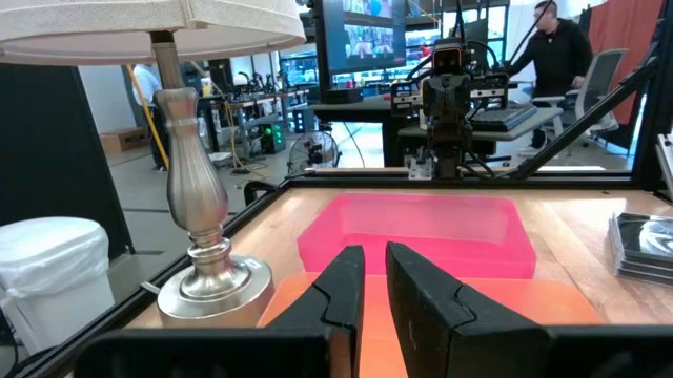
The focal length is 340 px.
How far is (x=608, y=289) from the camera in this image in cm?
38.1

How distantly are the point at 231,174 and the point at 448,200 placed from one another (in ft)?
12.591

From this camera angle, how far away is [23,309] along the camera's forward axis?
3.338ft

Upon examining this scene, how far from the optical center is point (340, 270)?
0.083 meters

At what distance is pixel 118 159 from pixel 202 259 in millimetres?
5069

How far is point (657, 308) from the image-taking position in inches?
13.65

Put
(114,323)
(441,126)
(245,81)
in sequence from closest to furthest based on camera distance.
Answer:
1. (114,323)
2. (441,126)
3. (245,81)

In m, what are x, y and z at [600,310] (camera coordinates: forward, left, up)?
(0.347, -0.269, -0.121)

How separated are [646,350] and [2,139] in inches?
70.73

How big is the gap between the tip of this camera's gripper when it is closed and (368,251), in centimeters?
39.6

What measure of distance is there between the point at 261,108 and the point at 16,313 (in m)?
3.909

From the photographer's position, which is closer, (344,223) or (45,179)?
(344,223)

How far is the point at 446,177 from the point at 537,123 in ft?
1.591

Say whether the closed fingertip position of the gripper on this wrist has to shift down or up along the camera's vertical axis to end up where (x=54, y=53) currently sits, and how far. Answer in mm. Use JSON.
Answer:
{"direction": "up", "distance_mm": 128}

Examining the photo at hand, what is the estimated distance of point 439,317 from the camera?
65mm

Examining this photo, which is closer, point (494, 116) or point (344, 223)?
point (344, 223)

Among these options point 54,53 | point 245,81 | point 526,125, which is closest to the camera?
point 54,53

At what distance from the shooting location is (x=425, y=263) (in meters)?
0.088

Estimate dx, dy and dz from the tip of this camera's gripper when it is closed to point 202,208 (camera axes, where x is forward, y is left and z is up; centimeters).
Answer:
(17.8, 12.6, 0.6)

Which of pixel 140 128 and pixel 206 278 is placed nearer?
pixel 206 278

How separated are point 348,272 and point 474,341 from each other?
0.036m

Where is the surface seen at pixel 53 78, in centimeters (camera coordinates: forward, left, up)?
(142.6, 121.3, 48.8)

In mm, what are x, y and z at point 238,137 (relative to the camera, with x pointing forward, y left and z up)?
(4782, 1422, 790)

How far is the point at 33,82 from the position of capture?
135.4cm

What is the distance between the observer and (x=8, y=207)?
1287 mm

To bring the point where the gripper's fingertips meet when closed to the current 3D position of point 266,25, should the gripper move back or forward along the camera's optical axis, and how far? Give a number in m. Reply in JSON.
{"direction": "forward", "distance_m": 0.120}

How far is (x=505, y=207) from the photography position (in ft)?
1.536
